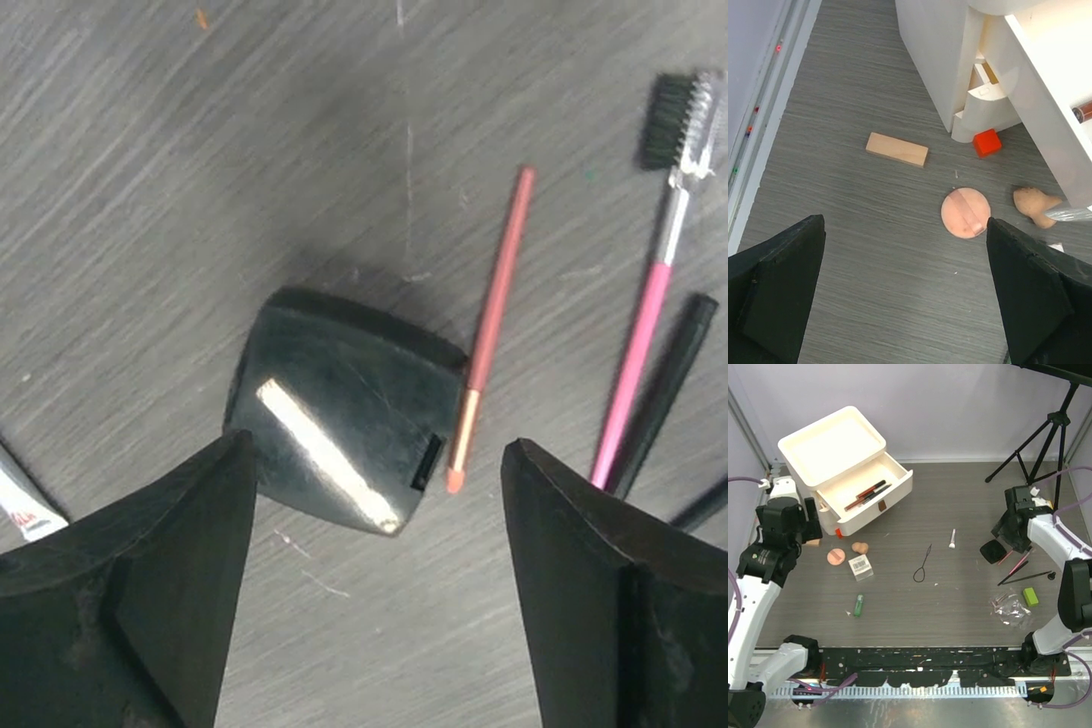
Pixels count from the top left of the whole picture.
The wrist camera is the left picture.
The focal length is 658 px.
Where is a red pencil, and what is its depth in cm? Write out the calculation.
Location: (490, 326)
Endpoints: (450, 491), (528, 165)
Apparent size = sqrt((528 - 450)^2 + (491 - 165)^2) = 335 px
Real size: about 10.5 cm
Depth = focal length * real size / apparent size = 658 * 10.5 / 335 = 20.6 cm
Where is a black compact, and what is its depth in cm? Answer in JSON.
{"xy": [346, 410], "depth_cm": 19.5}
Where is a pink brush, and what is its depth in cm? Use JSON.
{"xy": [649, 326], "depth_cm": 18.8}
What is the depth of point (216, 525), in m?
0.115
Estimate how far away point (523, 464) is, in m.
0.125
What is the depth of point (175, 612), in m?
0.094
